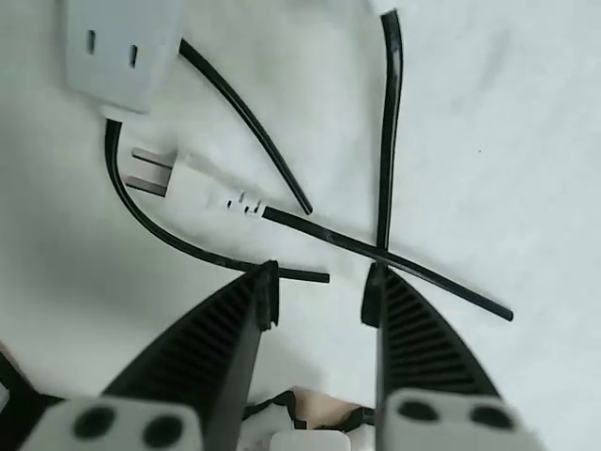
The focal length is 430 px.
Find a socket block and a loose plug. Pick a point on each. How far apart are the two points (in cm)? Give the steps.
Socket block: at (123, 52), depth ≈ 12.6 cm
Loose plug: at (179, 183), depth ≈ 16.0 cm
Gap in the image plane ≈ 3.6 cm
Depth gap = 16.0 − 12.6 = 3.4 cm
Straight-line distance = √(gap in the image plane² + depth gap²) = √(3.6² + 3.4²) = 5.0 cm
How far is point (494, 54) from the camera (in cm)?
14.4
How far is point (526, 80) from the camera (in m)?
0.148
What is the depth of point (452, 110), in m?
0.154
